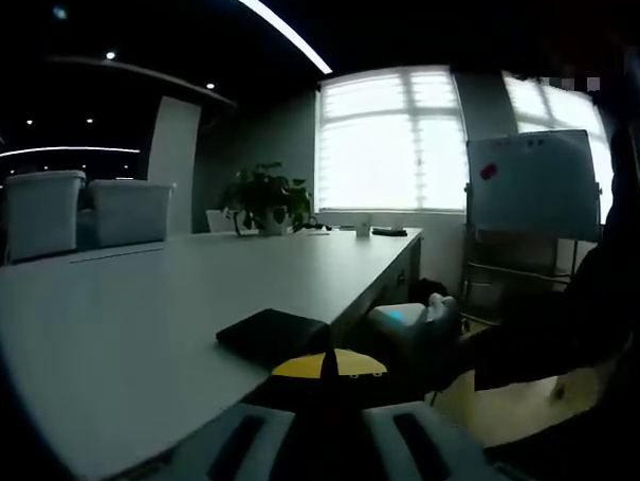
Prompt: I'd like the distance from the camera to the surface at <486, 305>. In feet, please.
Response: About 4.9ft.

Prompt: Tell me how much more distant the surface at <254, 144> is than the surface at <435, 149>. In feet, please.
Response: About 3.7ft.

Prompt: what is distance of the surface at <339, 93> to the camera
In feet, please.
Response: About 8.0ft.

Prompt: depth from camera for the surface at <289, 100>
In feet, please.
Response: About 9.0ft.

